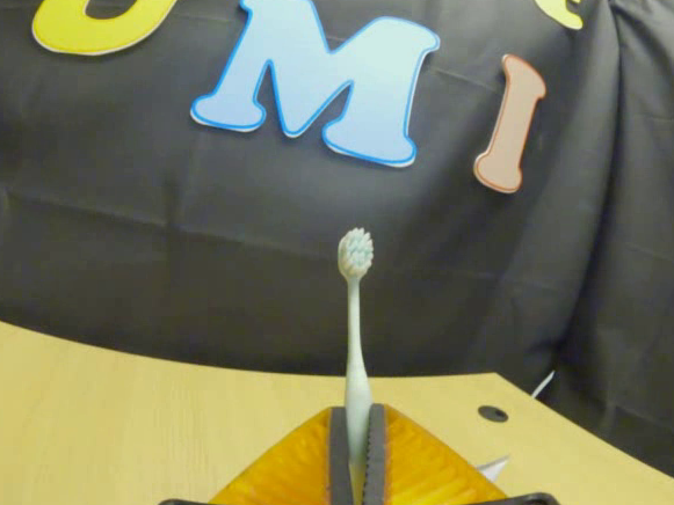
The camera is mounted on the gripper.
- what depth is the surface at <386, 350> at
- Estimated at 773 mm.
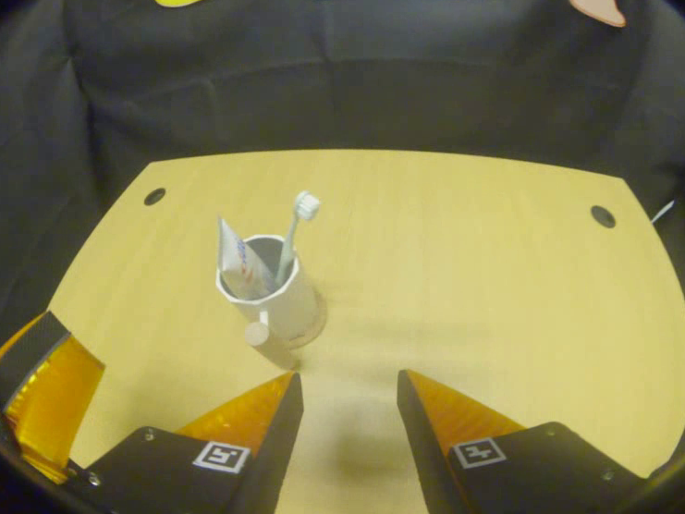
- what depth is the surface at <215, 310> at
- Estimated at 356 mm.
